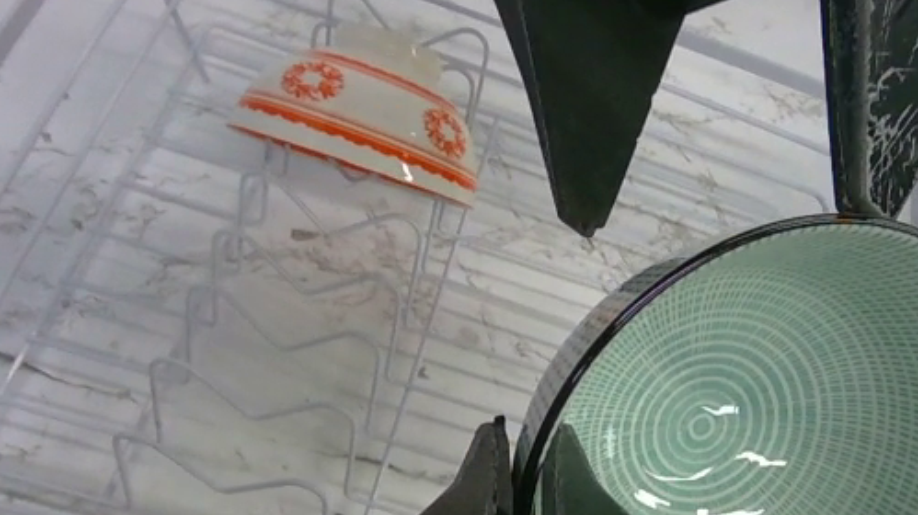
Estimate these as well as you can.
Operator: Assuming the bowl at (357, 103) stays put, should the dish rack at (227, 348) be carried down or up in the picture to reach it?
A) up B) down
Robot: A) up
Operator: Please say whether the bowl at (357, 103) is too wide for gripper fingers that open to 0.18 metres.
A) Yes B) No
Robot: B) No
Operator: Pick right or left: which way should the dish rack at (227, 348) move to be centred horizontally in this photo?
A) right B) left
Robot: A) right
